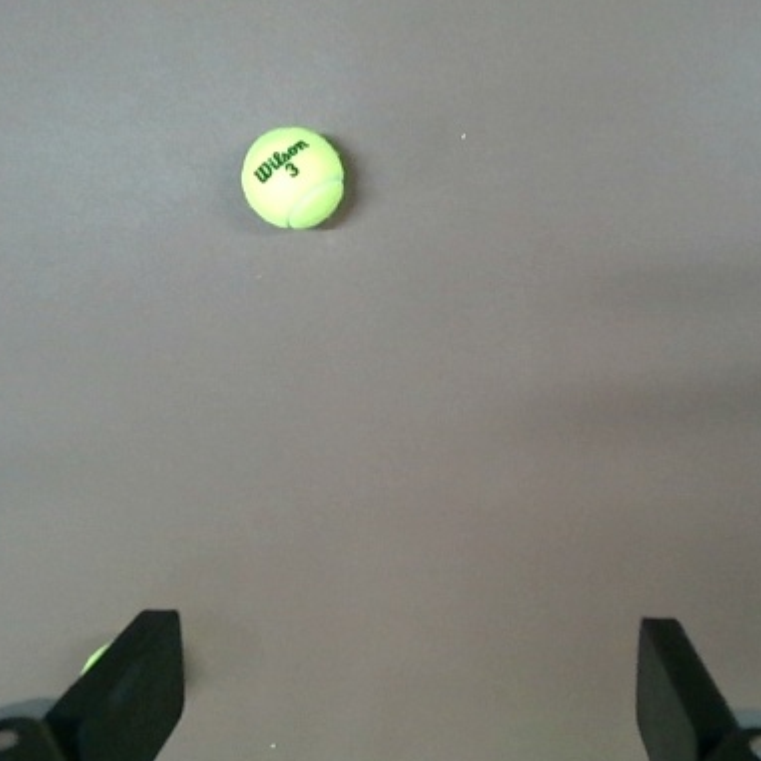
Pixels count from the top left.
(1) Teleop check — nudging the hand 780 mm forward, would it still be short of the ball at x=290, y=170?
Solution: No
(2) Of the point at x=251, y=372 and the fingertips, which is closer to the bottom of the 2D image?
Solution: The fingertips
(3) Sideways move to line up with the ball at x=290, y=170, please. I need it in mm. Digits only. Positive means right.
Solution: -102
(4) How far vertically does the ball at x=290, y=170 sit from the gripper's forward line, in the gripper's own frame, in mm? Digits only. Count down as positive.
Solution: -161
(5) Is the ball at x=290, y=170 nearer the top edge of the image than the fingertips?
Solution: Yes
